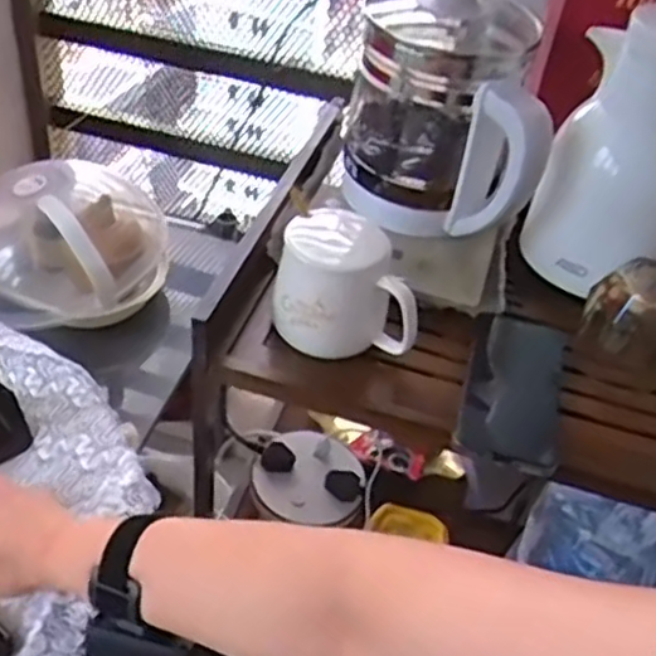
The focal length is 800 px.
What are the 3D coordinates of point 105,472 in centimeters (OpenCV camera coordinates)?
(-18.5, 12.0, 65.6)

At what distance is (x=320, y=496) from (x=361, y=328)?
0.918ft

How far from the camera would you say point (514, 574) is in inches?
14.59

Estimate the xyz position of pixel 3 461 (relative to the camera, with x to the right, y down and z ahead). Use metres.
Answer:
(-0.276, 0.114, 0.670)

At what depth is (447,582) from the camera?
38.4 centimetres

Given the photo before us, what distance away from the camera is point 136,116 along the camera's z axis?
4.246ft

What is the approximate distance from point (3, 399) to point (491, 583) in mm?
454

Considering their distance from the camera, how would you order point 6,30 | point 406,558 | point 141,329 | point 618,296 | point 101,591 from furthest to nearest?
1. point 6,30
2. point 141,329
3. point 618,296
4. point 101,591
5. point 406,558

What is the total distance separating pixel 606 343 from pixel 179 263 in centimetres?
96.0

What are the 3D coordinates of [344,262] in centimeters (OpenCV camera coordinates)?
(1.3, -5.1, 62.2)

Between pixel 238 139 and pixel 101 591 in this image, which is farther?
pixel 238 139

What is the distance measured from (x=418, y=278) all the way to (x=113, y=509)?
33.6cm

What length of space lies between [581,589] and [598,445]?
0.318 metres

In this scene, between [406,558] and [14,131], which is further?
[14,131]

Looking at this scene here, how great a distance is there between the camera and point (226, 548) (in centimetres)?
43.9

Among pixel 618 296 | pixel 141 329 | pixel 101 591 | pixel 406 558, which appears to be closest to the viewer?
pixel 406 558

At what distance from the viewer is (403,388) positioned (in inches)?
26.78

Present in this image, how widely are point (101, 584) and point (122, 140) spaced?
0.990 metres

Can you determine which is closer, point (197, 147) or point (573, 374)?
point (573, 374)

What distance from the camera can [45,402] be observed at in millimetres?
706

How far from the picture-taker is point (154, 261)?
98.9cm

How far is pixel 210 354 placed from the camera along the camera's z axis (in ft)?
2.110

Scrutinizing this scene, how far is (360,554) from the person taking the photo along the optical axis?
41.5 centimetres
